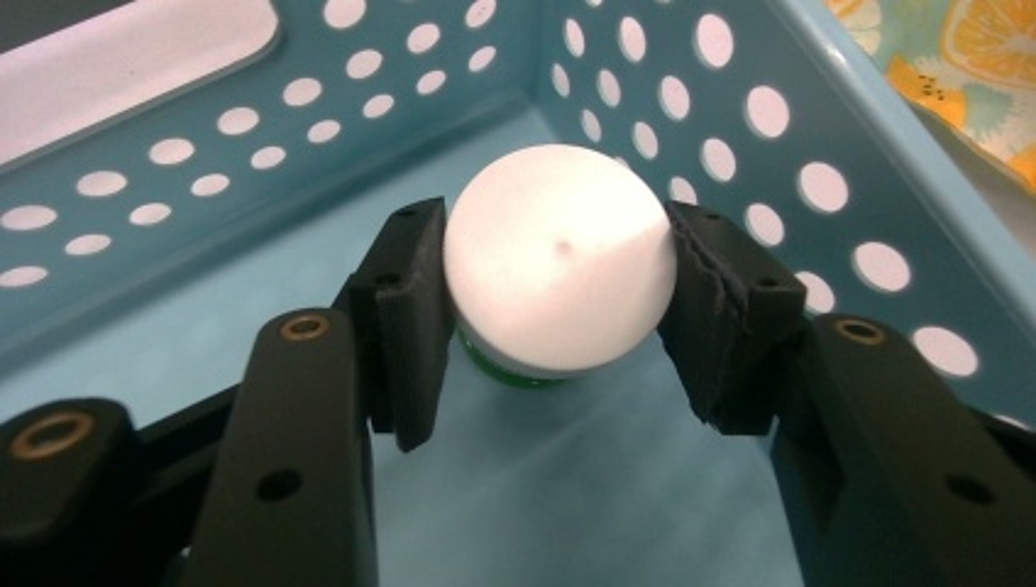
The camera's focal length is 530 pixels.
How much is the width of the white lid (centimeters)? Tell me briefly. Somewhere near 3.7 centimetres.
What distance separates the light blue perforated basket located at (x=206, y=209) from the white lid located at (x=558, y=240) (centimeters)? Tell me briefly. Roughly 9.7 centimetres.
